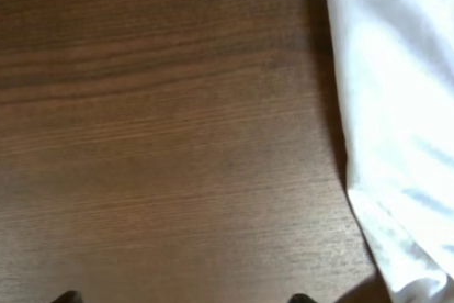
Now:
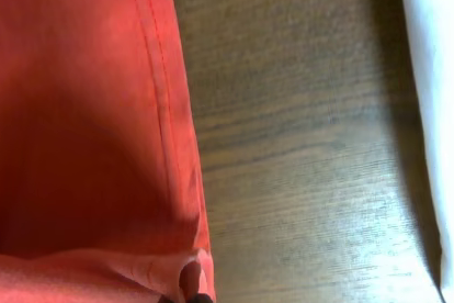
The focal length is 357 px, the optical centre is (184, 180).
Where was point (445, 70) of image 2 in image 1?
[347, 0]
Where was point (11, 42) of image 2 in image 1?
out of view
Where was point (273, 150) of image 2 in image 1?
[224, 67]
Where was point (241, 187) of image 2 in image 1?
[198, 97]
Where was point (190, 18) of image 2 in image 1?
out of view
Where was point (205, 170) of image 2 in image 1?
[169, 81]
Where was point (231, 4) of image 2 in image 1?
out of view
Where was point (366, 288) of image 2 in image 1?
[293, 191]
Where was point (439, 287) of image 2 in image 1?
[346, 190]
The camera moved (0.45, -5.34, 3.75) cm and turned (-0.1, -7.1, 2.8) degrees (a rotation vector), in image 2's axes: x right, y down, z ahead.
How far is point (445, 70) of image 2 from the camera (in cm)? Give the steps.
Match in image 1: (347, 0)
Lens distortion: small
Corrected for the turn = (347, 0) rotated by (0.1, 7.1, -2.8) degrees = (394, -22)
Parallax in y = -22 - 70 = -92 px
Pixels from centre = -22 - 180 = -202 px
Depth = (focal length · move down - pixels from centre · move ahead) / parallax = (357 · (-5.34) - (-202) · 3.75) / (-92) = (-1906.38 - (-757.5)) / (-92) = -1148.88 / (-92) = 12.5 cm
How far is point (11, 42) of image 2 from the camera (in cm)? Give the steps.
Match in image 1: out of view, so can't triangulate
Depth ≈ 15.8 cm
